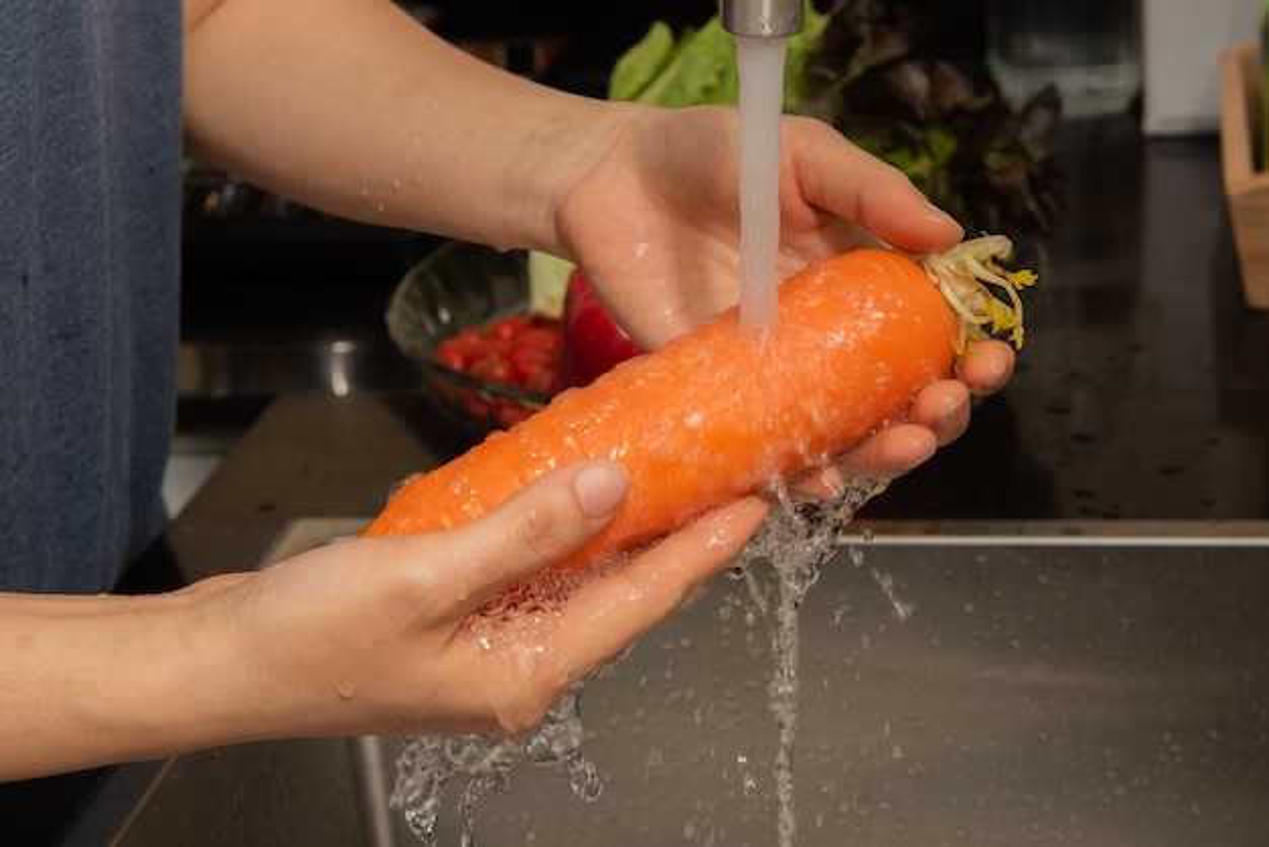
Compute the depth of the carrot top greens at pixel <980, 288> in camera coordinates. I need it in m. 0.859 m
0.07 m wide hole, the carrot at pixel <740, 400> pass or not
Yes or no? yes
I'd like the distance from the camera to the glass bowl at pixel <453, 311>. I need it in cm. 120.4 cm
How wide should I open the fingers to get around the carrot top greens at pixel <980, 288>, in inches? 1.4 in
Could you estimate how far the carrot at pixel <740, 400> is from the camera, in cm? 83.0 cm
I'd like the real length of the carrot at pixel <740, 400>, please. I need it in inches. 8.6 in
